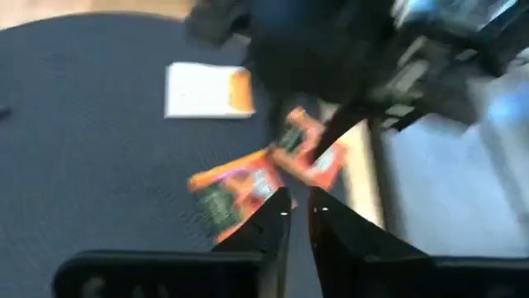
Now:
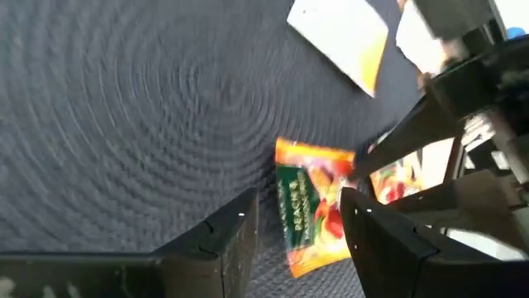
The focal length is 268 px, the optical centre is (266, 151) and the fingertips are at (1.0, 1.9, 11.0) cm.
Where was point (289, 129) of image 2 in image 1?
[198, 168]
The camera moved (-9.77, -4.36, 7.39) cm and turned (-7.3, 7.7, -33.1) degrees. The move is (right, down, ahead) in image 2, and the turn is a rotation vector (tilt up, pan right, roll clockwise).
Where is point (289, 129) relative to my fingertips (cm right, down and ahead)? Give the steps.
Same point in image 1: (198, 168)
Lens distortion: small
Corrected for the turn = (198, 168) rotated by (7.3, -7.7, 33.1) degrees = (171, 83)
Disparity in x = 171 - 289 = -118 px
Pixels from centre = 171 - 266 = -95 px
Depth = (focal length * move right - pixels from centre * move ahead) / disparity = (268 * (-9.77) - (-95) * 7.39) / (-118) = (-2618.36 - (-702.05)) / (-118) = -1916.31 / (-118) = 16.2 cm
Right of the camera = (x - centre x) * depth / focal length = (289 - 266) * 16.2 / 268 = 1.4 cm
Down from the camera = (y - centre y) * depth / focal length = (129 - 151) * 16.2 / 268 = -1.3 cm
From the fingertips = (right, down, depth) - fingertips = (1.4, -1.3, 16.2) - (1.0, 1.9, 11.0) = (0.4, -3.2, 5.2) cm
Between the fingers? no
